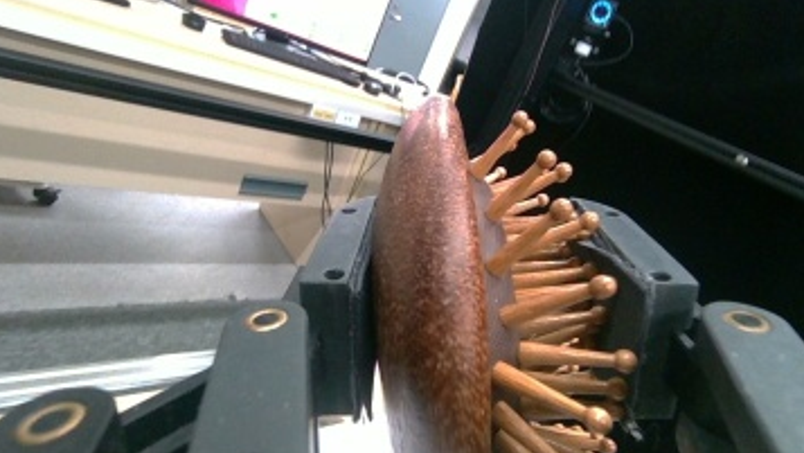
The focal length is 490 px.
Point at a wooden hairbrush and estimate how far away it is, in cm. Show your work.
Location: (503, 406)
Endpoints: (375, 289), (616, 285)
Size in the image = sqrt((616 - 375)^2 + (289 - 285)^2) = 241 px
Physical size ≈ 4.2 cm
Depth = focal length * physical size / size in the image = 490 * 4.2 / 241 = 8.5 cm
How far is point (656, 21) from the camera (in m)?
1.271
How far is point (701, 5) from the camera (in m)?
1.183
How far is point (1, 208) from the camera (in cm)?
148.9
